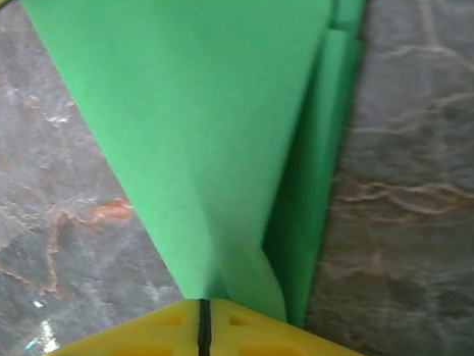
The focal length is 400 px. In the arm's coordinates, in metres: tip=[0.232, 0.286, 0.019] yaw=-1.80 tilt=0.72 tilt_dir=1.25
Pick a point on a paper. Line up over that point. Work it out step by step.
Paper: at (203, 79)
Spot straight below the gripper: (217, 309)
Error right in the image ~ 0.000 m
Error up in the image ~ 0.056 m
Image right, in the arm's axes = (cos(yaw), sin(yaw)) = (cos(-1.80), sin(-1.80)) = (-0.227, -0.974)
Image up, in the arm's axes = (-sin(yaw), cos(yaw)) = (0.974, -0.227)
Move = error right * image right + error up * image up = 0.000 * (-0.227, -0.974) + 0.056 * (0.974, -0.227) = (0.055, -0.013) m
Target = tip + move = (0.232, 0.286) + (0.055, -0.013) = (0.287, 0.273) m
Length of the move = sqrt(0.055**2 + (-0.013)**2) = 0.057 m
Lined up already (within 0.02 m)? 0.057 >= 0.02, so no
